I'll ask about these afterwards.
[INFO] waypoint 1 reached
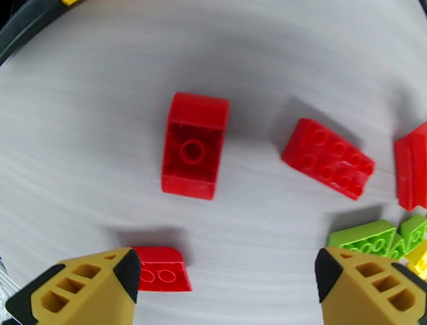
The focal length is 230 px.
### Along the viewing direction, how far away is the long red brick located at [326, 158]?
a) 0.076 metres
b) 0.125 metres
b) 0.125 metres

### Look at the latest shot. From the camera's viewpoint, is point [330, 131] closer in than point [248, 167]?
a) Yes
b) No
a) Yes

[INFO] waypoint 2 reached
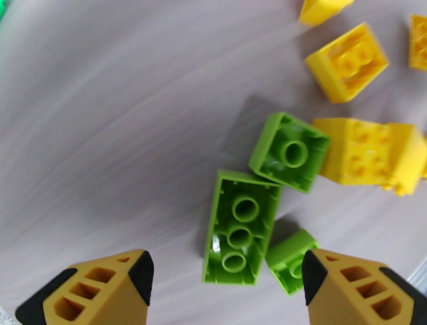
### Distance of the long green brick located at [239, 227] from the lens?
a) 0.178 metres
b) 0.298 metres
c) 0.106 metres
c) 0.106 metres

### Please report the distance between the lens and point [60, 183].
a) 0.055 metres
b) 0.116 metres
b) 0.116 metres

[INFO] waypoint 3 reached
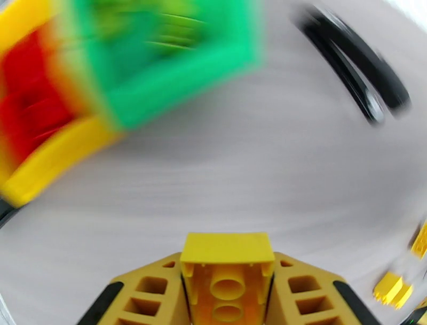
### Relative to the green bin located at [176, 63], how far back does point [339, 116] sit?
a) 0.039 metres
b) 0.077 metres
b) 0.077 metres

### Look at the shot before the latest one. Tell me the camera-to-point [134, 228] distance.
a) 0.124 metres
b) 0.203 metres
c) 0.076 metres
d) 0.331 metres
a) 0.124 metres

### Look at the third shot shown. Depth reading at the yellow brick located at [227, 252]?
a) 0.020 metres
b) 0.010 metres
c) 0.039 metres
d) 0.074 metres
d) 0.074 metres

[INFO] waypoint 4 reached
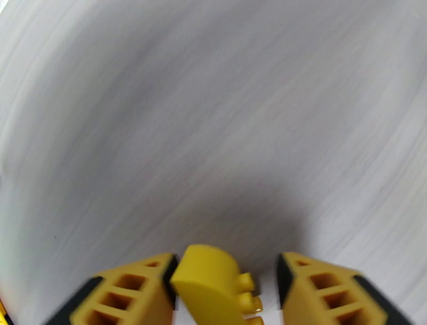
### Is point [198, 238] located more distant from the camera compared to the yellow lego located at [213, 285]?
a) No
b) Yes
b) Yes

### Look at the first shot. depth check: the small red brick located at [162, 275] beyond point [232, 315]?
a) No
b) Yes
a) No

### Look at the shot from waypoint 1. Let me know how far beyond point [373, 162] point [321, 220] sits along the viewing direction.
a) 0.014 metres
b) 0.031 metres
b) 0.031 metres

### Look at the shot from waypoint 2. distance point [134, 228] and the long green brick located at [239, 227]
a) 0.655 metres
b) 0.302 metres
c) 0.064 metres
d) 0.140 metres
c) 0.064 metres

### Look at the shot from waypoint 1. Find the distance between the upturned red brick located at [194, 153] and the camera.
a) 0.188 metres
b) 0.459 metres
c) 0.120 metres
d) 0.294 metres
c) 0.120 metres

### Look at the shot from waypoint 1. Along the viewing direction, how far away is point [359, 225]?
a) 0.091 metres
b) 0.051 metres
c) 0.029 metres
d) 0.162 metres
d) 0.162 metres

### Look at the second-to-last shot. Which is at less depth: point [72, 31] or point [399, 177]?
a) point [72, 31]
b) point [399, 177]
a) point [72, 31]

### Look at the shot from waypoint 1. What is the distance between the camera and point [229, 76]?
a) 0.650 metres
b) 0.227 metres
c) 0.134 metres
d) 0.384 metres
c) 0.134 metres

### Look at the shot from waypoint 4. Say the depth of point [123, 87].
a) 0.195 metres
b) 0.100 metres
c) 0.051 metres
b) 0.100 metres

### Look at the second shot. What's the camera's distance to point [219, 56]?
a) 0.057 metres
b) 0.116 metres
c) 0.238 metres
b) 0.116 metres

